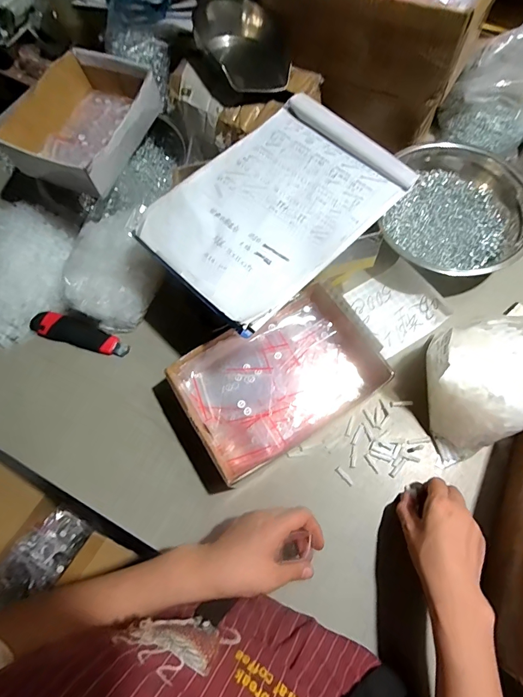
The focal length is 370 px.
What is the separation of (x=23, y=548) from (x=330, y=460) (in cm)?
57.1

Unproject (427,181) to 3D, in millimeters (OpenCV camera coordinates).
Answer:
(288, -287, 635)

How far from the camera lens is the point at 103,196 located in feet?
1.97

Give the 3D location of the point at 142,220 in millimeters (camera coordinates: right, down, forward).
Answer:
(-149, -161, 482)

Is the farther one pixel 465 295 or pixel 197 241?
pixel 465 295

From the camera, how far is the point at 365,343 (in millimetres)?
494

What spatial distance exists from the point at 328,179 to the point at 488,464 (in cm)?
43.2

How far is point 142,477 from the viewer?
525 mm

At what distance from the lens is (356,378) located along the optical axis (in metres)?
0.52

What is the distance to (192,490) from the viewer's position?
19.98 inches

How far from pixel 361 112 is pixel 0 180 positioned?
0.69 m

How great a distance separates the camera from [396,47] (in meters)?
0.54

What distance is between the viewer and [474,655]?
331 millimetres

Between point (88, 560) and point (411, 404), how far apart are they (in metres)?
0.54

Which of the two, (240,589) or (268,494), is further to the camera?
(268,494)

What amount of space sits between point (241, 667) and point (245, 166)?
1.740 feet

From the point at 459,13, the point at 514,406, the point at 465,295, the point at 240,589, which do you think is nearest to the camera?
the point at 240,589

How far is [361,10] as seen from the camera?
1.688 ft

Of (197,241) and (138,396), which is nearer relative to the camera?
(197,241)

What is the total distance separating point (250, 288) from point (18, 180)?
56.4cm

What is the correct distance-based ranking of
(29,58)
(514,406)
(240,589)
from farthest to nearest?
(29,58) > (514,406) > (240,589)

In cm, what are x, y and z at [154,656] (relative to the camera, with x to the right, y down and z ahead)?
(-7.4, 21.6, 26.4)

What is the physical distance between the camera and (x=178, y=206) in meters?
0.49
